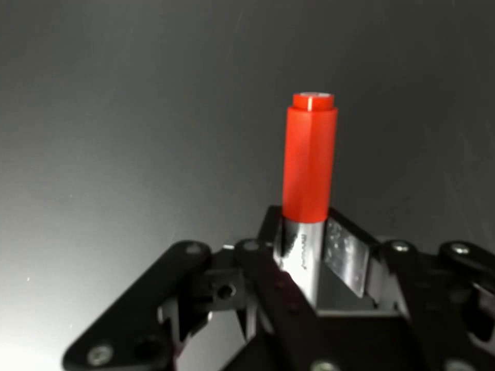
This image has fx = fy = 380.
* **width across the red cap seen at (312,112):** 1.9 centimetres
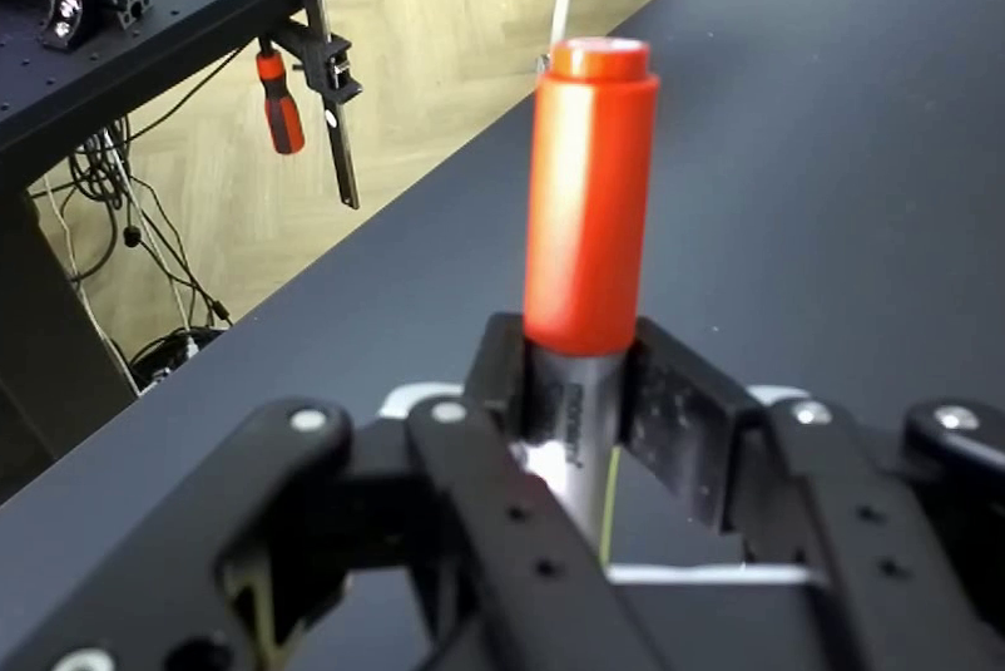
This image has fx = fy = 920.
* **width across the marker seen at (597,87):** 1.8 centimetres
